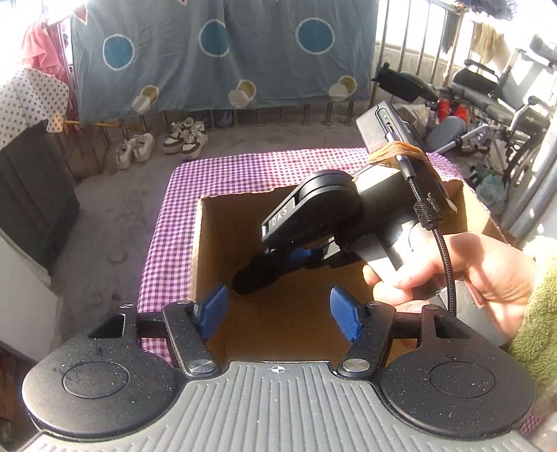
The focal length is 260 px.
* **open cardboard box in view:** yes
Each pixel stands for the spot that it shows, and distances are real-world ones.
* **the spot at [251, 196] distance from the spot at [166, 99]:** 129.8 centimeters
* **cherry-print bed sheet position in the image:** cherry-print bed sheet not found
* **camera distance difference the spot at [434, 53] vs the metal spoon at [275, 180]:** not visible
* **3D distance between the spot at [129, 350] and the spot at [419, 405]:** 7.7 centimeters
